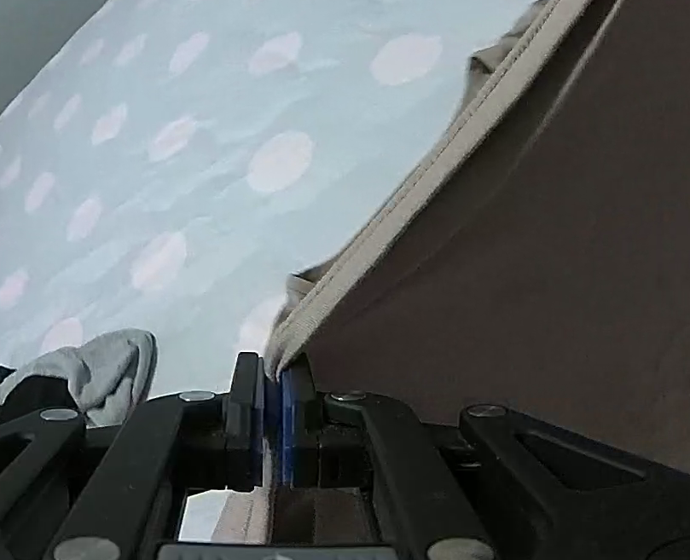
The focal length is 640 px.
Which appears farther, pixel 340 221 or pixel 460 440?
pixel 340 221

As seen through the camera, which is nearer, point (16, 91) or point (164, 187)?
point (164, 187)

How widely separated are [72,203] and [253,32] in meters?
0.30

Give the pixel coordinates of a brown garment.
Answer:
(639, 159)

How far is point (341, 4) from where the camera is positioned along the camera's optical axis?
1.960 feet

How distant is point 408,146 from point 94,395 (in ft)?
1.02

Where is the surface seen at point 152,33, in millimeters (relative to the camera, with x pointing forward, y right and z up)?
(838, -280, 360)

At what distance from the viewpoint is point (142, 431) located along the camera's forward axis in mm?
88

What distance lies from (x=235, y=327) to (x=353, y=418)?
36.2 cm

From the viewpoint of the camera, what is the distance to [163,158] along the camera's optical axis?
63.4 cm

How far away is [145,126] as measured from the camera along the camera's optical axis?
0.69 metres

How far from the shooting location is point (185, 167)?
0.60m

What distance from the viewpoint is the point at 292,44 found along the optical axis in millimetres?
610

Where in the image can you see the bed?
[238,24]

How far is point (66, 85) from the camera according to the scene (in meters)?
0.94

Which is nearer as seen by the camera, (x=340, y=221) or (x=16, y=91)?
(x=340, y=221)

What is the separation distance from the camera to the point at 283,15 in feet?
2.12

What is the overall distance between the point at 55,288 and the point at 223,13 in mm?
404

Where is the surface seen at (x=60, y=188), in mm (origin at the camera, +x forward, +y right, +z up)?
(752, -370, 115)
